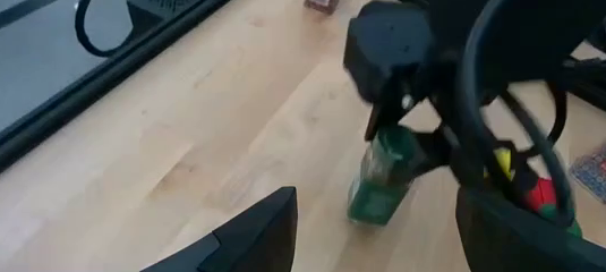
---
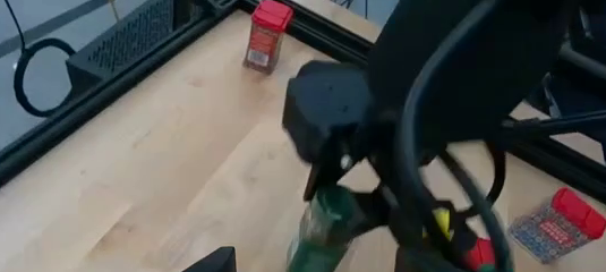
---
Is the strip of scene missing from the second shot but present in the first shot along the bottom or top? bottom
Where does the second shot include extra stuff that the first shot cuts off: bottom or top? top
